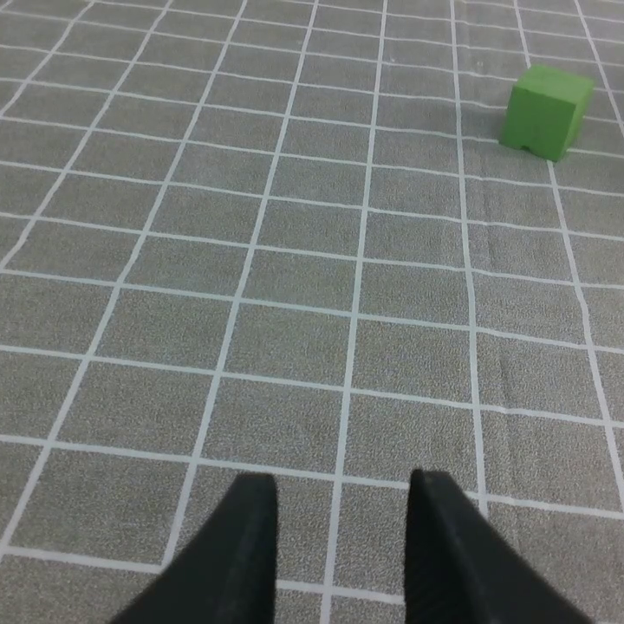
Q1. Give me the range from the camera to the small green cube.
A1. about 40.8 cm

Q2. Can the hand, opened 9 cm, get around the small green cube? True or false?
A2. true

